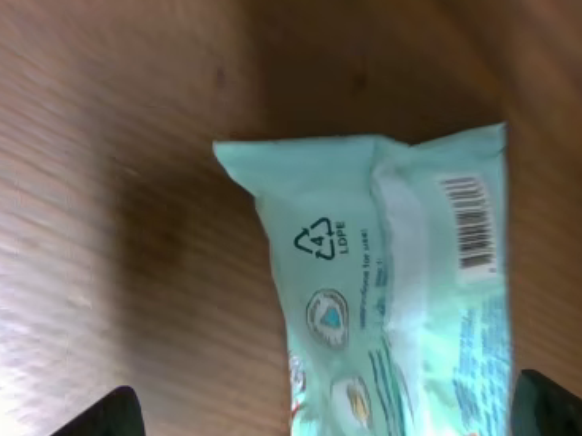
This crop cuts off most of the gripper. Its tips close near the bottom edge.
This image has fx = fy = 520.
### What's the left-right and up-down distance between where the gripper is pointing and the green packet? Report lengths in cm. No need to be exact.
2 centimetres to the right; 3 centimetres up

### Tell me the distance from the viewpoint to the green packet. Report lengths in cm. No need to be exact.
12 centimetres

